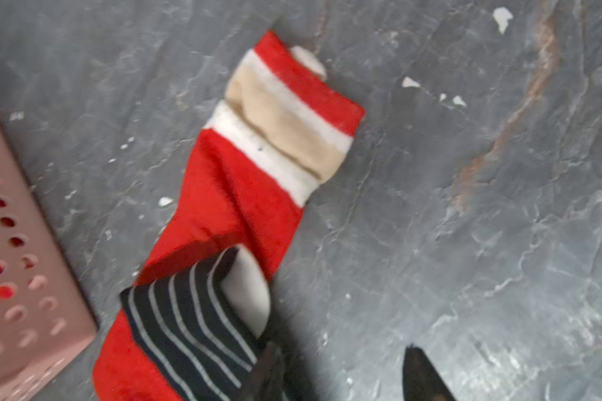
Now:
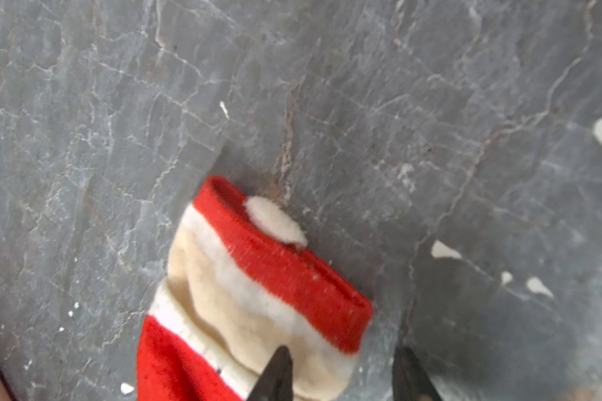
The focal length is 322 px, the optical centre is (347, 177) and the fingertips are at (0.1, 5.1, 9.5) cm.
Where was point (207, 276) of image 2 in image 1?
[258, 91]
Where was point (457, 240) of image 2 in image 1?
[418, 76]
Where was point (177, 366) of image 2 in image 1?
[219, 168]
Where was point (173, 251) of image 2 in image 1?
[231, 84]
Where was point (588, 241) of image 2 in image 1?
[486, 74]
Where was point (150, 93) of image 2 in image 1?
out of view
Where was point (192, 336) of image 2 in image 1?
[240, 132]
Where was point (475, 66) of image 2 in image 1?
out of view
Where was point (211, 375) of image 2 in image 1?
[246, 166]
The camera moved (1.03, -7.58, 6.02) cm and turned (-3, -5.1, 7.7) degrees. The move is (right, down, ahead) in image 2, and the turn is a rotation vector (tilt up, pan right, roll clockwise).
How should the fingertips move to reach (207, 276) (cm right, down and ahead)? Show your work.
Match in image 1: (258, 91)
Lens distortion: small, but non-square pixels can throw off triangulation
Depth by eye: about 10.7 cm
Right of the camera: about -4.6 cm
Down from the camera: about 3.1 cm
From the fingertips = (right, down, depth) - fingertips = (-4.6, 3.1, 10.7) - (0.1, 5.1, 9.5) = (-4.7, -2.0, 1.2) cm
Between the fingers? no
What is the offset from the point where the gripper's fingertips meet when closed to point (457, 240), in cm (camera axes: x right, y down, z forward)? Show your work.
Match in image 1: (418, 76)
Lens distortion: small
Without the rotation = (418, 76) rotated by (3, 5.1, -7.7) degrees = (434, 44)
Shift in y = 44 - 240 = -196 px
Pixels from centre = 44 - 177 = -133 px
Depth = (focal length * move down - pixels from centre * move ahead) / shift = (322 * (-7.58) - (-133) * 6.02) / (-196) = (-2440.76 - (-800.66)) / (-196) = -1640.1 / (-196) = 8.4 cm
Right of the camera = (x - centre x) * depth / focal length = (457 - 347) * 8.4 / 322 = 2.9 cm
Down from the camera = (y - centre y) * depth / focal length = (240 - 177) * 8.4 / 322 = 1.6 cm
From the fingertips = (right, down, depth) - fingertips = (2.9, 1.6, 8.4) - (0.1, 5.1, 9.5) = (2.8, -3.5, -1.1) cm
Between the fingers? no
